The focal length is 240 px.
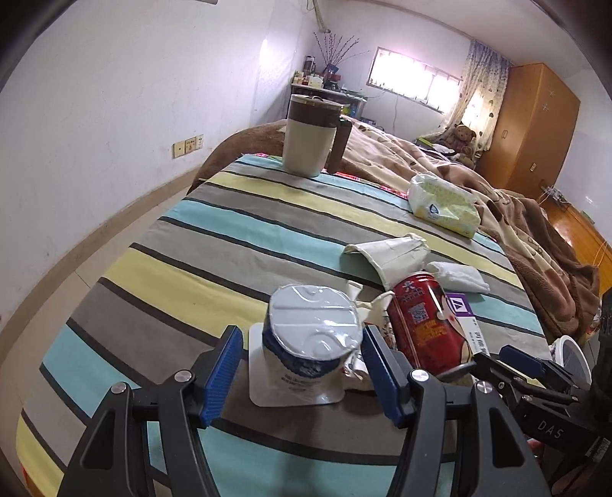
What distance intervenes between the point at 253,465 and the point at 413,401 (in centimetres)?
9.6

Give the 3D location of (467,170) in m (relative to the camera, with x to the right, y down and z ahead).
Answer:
(0.691, -0.413, 0.752)

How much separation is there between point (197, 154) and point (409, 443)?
1535mm

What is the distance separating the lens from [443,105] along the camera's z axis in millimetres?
1754

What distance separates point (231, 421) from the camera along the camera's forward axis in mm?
112

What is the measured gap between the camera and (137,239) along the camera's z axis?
0.646ft

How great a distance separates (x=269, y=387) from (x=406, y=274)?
0.152 meters

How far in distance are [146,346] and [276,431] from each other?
0.336ft

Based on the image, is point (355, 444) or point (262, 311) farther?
point (262, 311)

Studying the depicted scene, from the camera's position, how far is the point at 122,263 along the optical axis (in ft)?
0.564

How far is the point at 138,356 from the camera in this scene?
0.123 m

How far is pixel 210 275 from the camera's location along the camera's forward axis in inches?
7.39

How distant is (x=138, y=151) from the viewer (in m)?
0.788

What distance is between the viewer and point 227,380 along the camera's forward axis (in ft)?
0.292

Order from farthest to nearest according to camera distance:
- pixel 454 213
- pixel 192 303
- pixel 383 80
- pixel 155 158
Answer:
pixel 383 80 → pixel 155 158 → pixel 454 213 → pixel 192 303

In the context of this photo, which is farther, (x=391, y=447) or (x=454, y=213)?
(x=454, y=213)

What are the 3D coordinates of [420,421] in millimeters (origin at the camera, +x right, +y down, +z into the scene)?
(35, 46, 53)

